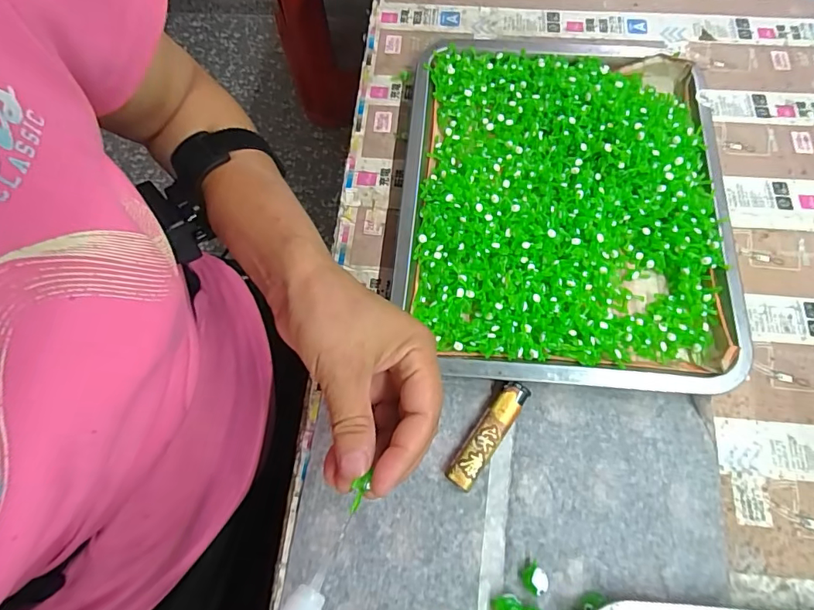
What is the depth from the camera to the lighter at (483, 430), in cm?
32.7
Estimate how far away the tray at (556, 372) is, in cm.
39.6
